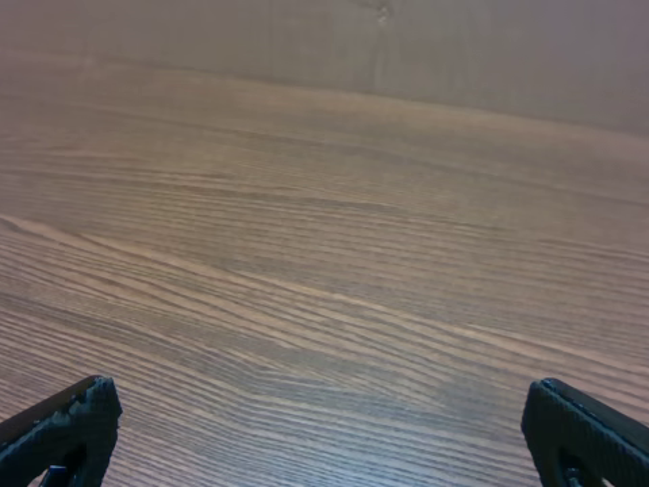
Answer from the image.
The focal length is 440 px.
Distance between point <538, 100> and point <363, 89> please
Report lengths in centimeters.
22.9 centimeters
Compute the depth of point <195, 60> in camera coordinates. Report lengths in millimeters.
654 millimeters
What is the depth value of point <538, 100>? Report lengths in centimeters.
55.8 centimeters
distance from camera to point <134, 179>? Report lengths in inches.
16.9 inches
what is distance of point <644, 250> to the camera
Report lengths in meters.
0.372 meters
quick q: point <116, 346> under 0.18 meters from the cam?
no
